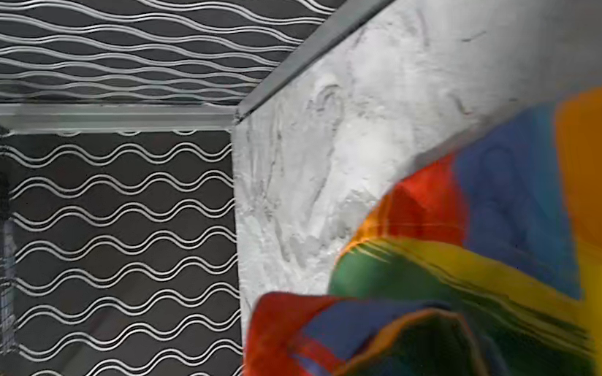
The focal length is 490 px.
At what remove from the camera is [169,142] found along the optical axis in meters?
0.770

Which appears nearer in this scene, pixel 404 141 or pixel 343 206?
pixel 404 141

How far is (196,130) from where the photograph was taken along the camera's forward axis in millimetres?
780

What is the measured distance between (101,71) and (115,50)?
78 millimetres

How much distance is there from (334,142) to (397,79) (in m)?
0.097

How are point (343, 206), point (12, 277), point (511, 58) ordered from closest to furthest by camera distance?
1. point (511, 58)
2. point (343, 206)
3. point (12, 277)

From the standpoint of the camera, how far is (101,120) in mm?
710

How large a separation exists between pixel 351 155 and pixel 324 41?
0.381 ft

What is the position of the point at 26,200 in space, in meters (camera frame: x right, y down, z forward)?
(-0.370, 0.015, 0.709)

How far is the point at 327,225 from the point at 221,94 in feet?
1.241

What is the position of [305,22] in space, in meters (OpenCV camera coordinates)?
(0.005, -0.134, 0.422)

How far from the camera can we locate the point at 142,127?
734 mm

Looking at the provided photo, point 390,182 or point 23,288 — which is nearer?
point 390,182

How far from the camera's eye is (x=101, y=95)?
686 millimetres

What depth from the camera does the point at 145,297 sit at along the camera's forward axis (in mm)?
750

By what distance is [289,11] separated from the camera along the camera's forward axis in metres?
0.400

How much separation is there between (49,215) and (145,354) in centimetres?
22.9

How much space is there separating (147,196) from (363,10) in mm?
531

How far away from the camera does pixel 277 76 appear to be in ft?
1.793

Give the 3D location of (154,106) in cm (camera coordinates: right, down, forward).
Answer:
(-20.9, -11.2, 73.3)

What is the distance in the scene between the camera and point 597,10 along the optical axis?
0.467 feet

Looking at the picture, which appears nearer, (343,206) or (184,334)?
(343,206)

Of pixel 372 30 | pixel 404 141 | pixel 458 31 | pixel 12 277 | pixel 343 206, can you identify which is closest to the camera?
pixel 458 31
